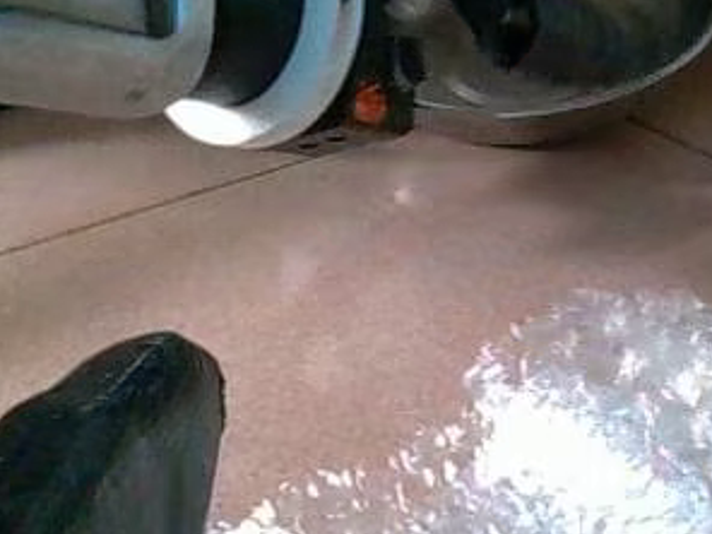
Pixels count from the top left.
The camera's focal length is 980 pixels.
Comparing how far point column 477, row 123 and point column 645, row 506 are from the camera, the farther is point column 477, row 123.
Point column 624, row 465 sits 6.7 inches from the camera.
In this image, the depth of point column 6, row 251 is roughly 12.8 inches.
